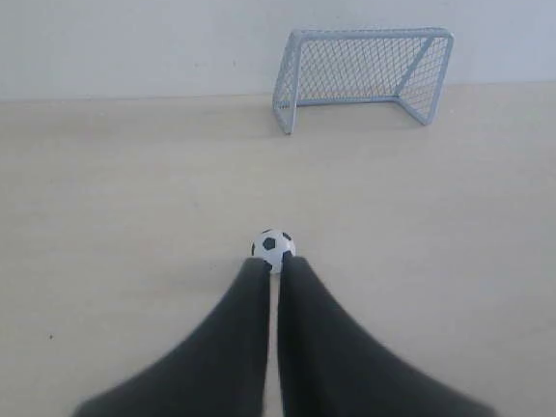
(1) Find the light wooden table. Give the pixel, then the depth in mm. Format: JSON
Solution: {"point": [85, 219], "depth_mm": 427}
(2) Say the depth of the soccer ball. (Unit: mm) No need to be exact. Format: JSON
Solution: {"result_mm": 367}
